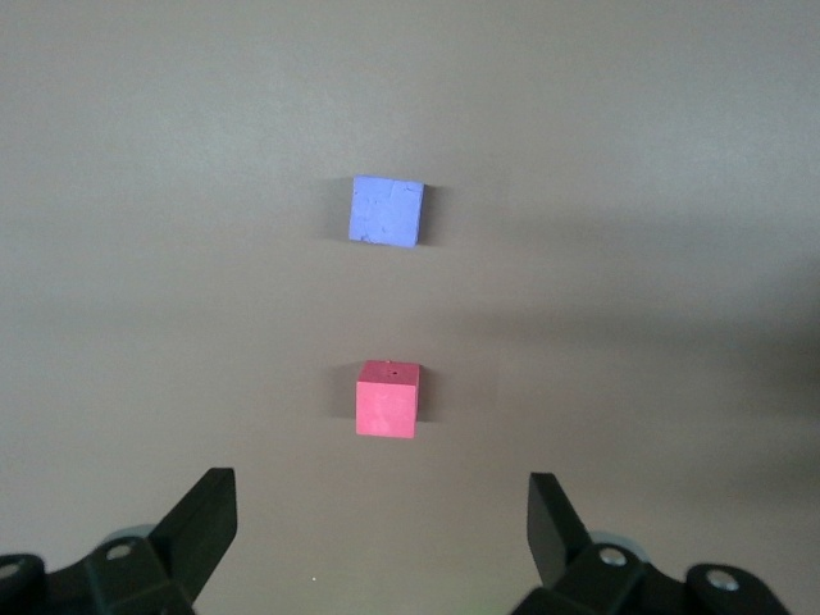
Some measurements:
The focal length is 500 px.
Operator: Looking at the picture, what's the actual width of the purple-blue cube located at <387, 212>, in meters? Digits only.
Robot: 0.065
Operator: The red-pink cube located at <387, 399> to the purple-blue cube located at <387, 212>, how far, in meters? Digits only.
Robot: 0.184
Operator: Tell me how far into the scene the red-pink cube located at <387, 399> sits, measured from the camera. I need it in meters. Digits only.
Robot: 0.498
